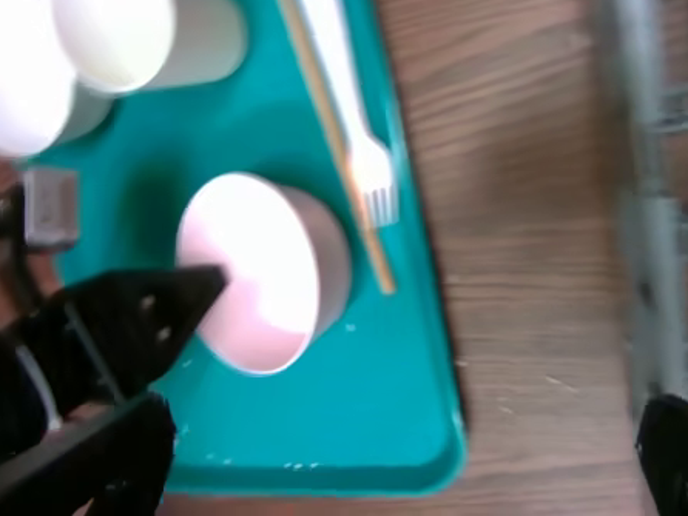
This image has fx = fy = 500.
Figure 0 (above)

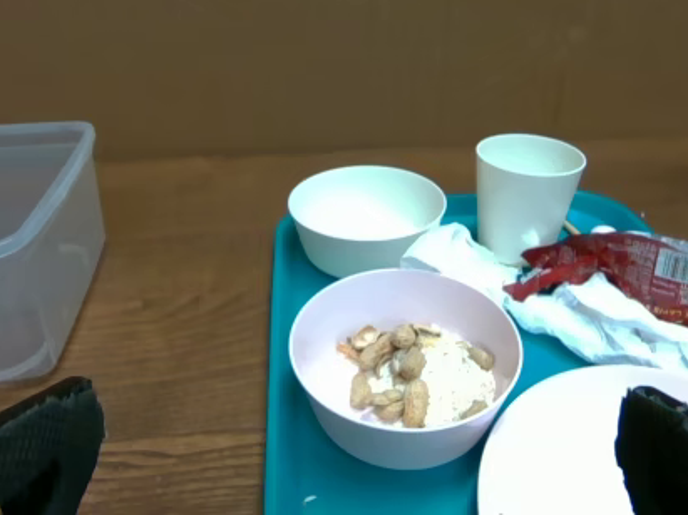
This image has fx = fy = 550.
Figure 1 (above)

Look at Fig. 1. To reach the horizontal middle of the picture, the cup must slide left.
